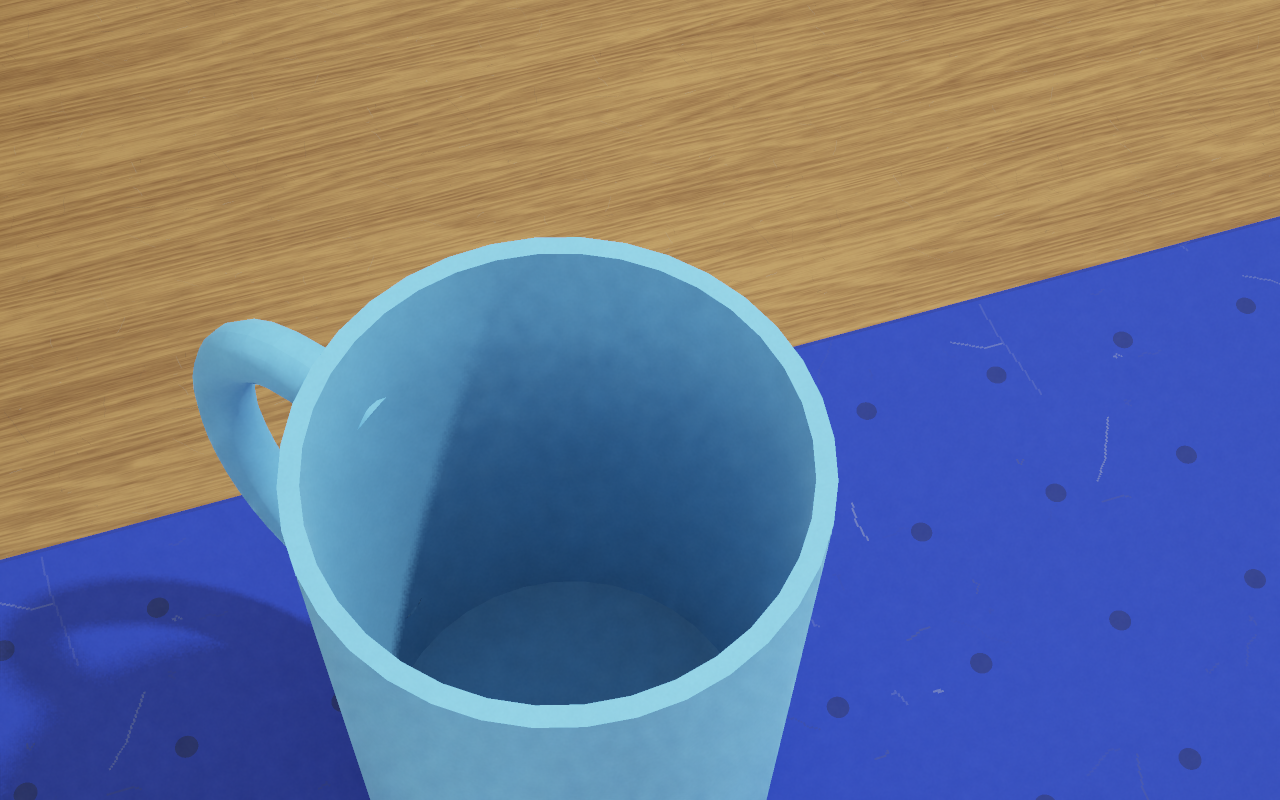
So how far away from us is the mug at pixel (544, 520) in this picture? Roughly is fine. 13 inches
Give the depth of the spot at (398, 358) relative to the camera. Roughly is fine. 10 inches
How much distance separates the camera from the spot at (176, 2)? Roughly is fine. 64 inches
From the camera's point of view, is the spot at (790, 482) more than 5.2 inches away? yes
is the spot at (658, 578) closer than 24 inches to the camera yes
